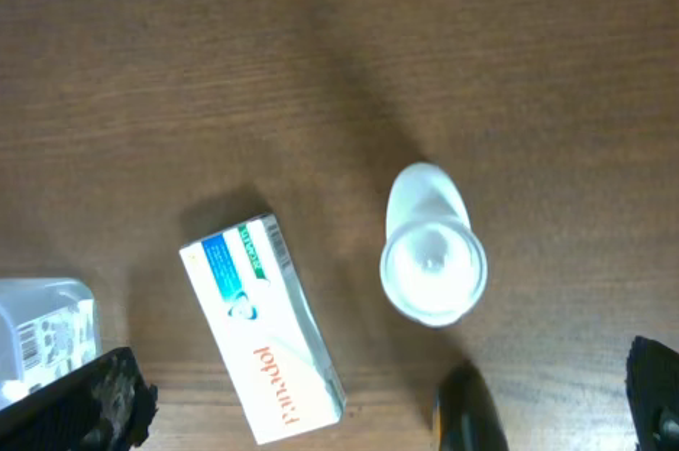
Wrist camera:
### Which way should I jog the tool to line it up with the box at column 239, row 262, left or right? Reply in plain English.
Going by the photo, left.

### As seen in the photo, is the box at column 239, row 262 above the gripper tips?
Yes.

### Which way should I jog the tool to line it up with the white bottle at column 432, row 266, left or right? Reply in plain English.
Going by the photo, right.

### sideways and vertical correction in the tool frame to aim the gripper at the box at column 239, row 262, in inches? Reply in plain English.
To center the box at column 239, row 262 on the tool axis, the gripper moves 2.7 in to the left and 2.6 in down.

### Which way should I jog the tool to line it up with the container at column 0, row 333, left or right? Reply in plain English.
Going by the photo, left.

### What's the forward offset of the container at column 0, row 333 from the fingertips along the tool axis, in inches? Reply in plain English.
It's 4.1 in.

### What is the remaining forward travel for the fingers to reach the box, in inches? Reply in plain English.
5.8 in more.

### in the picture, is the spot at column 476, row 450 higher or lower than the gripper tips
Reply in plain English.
The spot at column 476, row 450 is lower in the picture.

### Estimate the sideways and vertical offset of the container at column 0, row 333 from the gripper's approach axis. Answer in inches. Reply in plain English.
Shift 6.9 in to the left and 3.1 in down.

